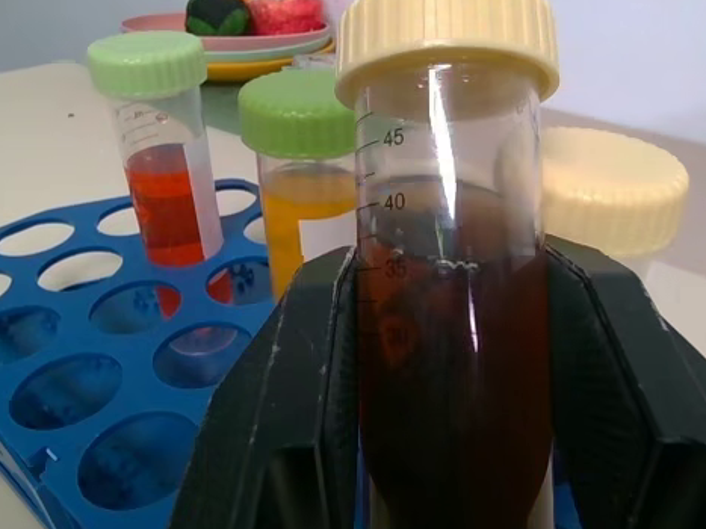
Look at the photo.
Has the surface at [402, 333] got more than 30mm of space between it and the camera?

yes

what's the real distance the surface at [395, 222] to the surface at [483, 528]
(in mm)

41mm

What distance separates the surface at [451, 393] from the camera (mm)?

76mm

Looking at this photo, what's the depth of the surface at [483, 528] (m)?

0.077m

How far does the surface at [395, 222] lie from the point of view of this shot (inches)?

3.2in

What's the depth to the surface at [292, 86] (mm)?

154mm

